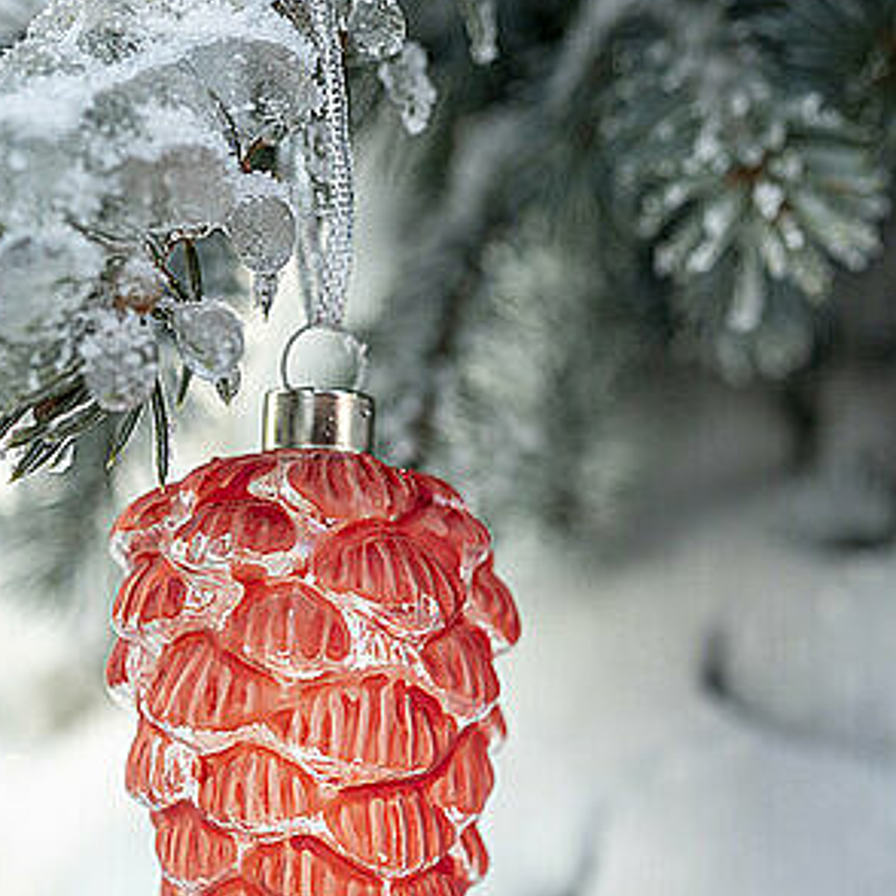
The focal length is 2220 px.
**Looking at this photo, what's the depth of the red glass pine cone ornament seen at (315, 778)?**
Somewhere near 27.1 centimetres.

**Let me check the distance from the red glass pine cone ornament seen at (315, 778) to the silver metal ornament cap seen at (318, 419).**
Best guess: 4.6 centimetres.

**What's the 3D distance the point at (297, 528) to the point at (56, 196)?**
Looks like 5.3 centimetres.

